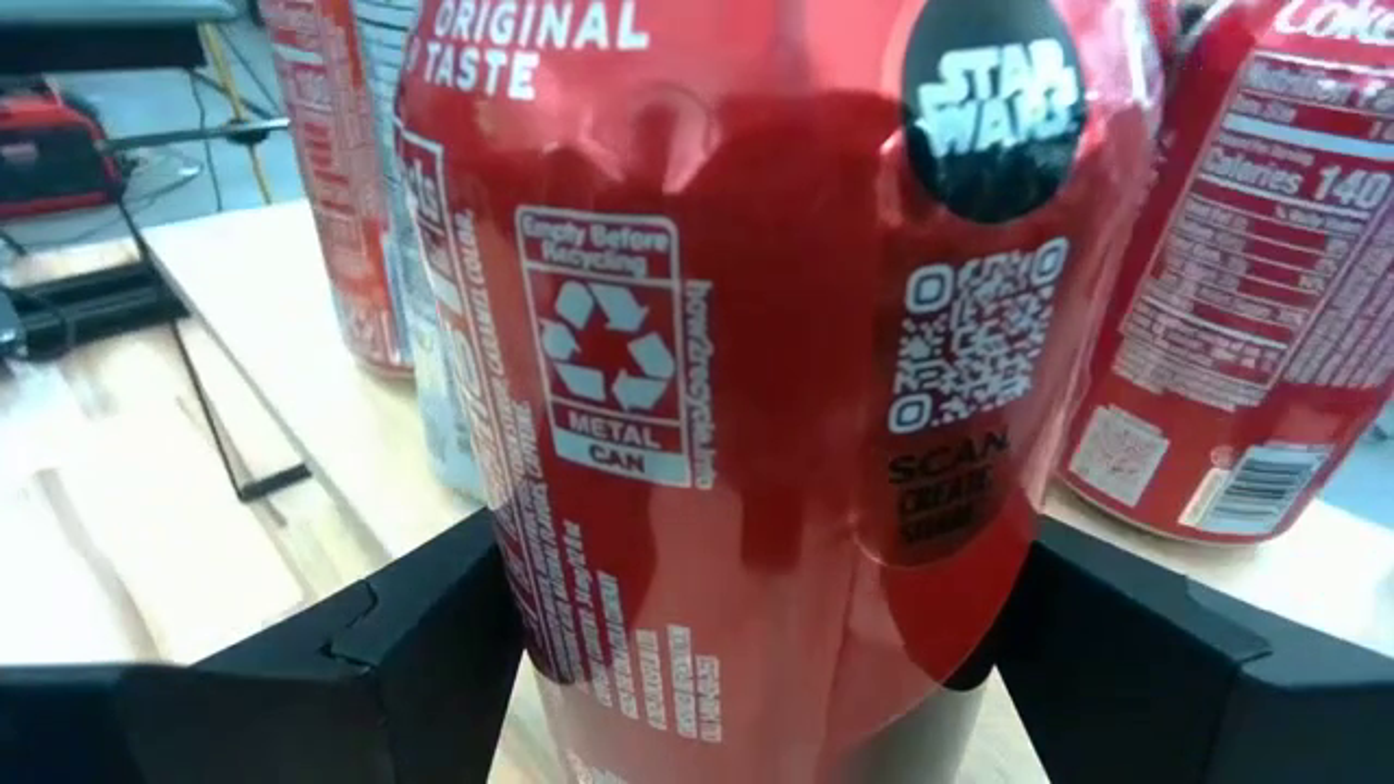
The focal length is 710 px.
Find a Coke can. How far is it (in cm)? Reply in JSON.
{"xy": [776, 203], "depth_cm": 4.9}
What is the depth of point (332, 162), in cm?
16.8
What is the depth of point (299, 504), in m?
0.367
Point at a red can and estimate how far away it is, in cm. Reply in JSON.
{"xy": [1242, 388], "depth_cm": 14.2}
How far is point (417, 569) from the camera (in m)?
0.077
